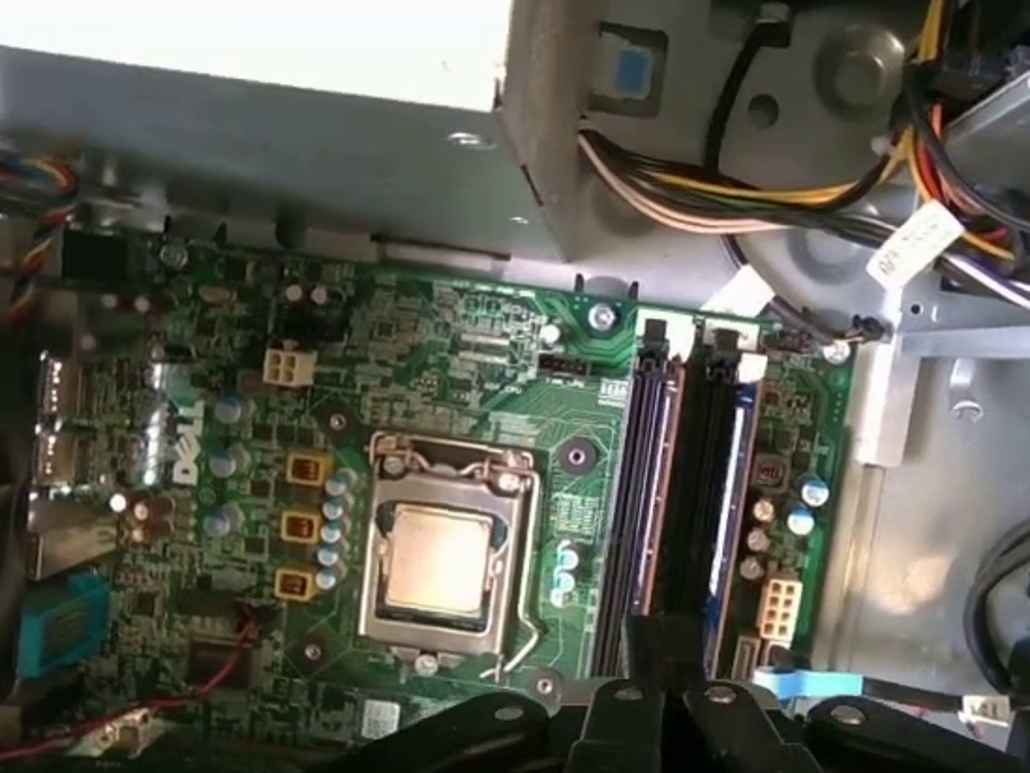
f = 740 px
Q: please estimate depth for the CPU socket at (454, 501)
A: Its depth is about 8.9 inches.
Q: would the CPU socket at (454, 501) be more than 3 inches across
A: No.
